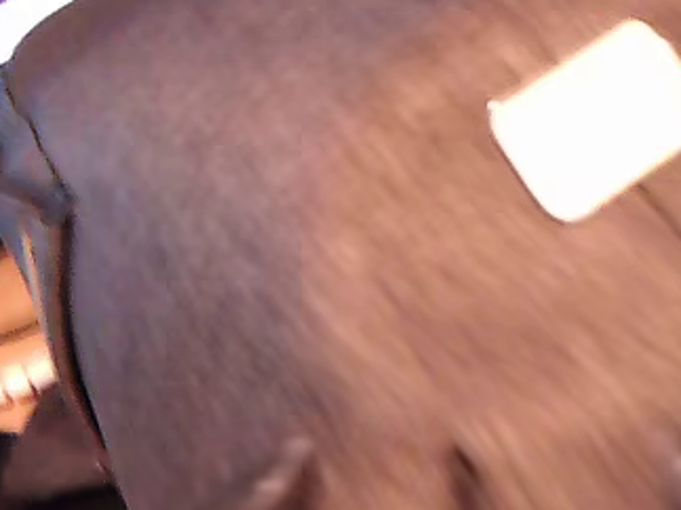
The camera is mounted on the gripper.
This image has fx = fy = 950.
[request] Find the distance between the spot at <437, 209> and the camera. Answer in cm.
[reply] Looks like 19.7 centimetres.
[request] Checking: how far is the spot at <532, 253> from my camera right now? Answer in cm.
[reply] 19.2 centimetres or so.
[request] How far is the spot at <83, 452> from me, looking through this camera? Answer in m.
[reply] Close to 0.416 metres.
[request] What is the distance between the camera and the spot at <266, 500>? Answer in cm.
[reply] The camera is 11.3 centimetres from the spot at <266, 500>.
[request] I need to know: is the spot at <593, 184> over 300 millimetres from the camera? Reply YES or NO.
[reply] NO
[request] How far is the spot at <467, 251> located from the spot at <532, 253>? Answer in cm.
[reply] Straight line: 1.3 centimetres.
